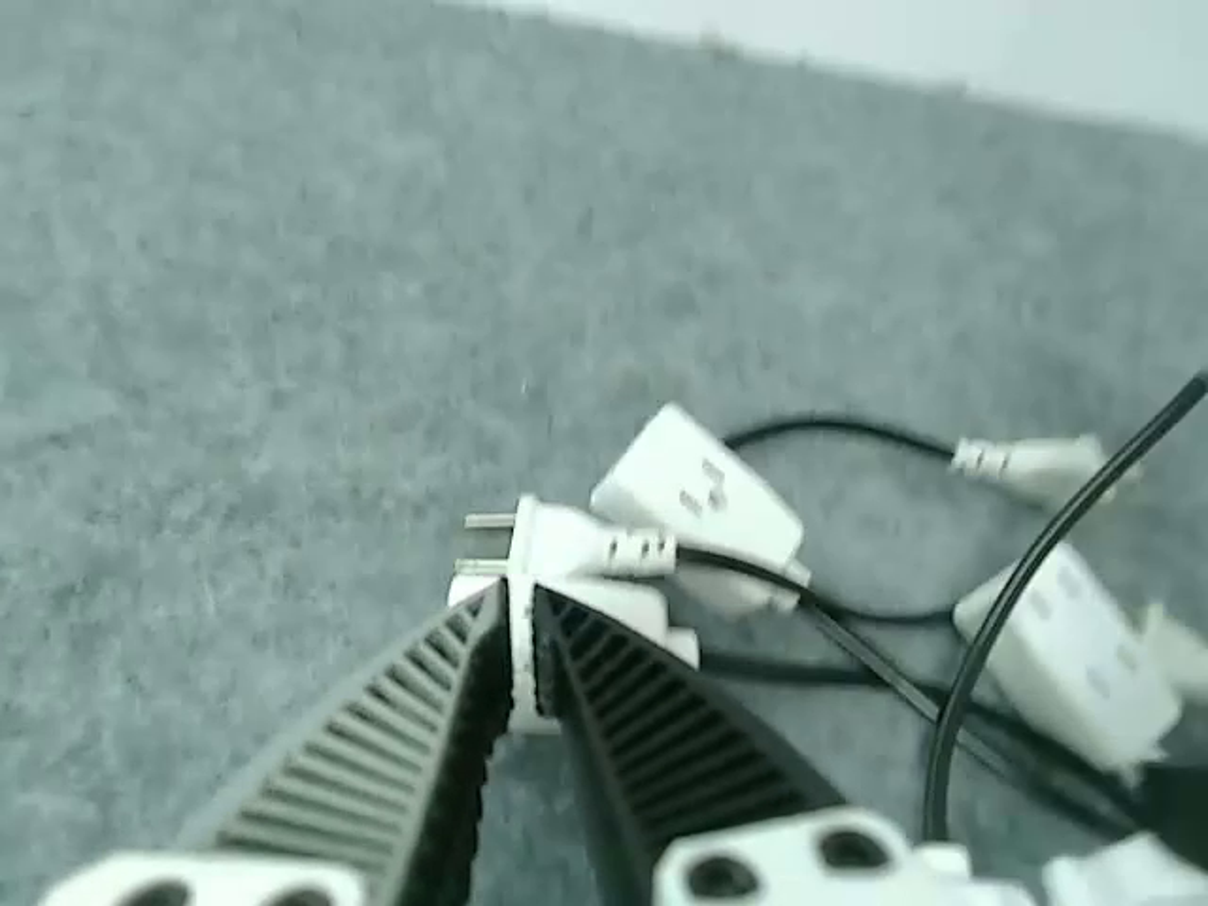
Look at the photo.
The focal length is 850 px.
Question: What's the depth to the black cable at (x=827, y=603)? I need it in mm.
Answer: 215 mm

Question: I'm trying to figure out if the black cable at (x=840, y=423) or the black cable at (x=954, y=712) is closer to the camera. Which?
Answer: the black cable at (x=954, y=712)

